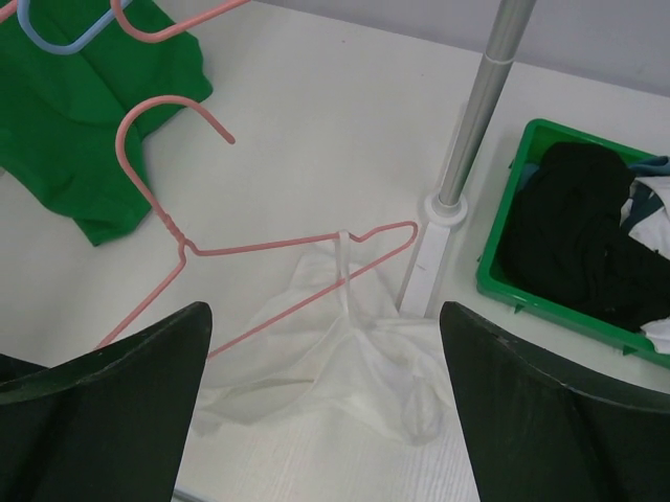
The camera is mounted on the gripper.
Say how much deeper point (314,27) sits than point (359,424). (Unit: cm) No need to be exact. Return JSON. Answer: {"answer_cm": 24}
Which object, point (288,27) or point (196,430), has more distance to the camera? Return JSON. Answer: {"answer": "point (288,27)"}
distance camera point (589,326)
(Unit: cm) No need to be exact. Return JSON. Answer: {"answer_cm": 42}
